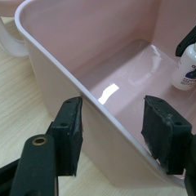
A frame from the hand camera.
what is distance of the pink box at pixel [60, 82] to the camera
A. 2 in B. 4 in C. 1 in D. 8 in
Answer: B
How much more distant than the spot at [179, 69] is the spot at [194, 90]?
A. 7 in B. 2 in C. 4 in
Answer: B
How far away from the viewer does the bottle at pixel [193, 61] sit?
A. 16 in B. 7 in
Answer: B
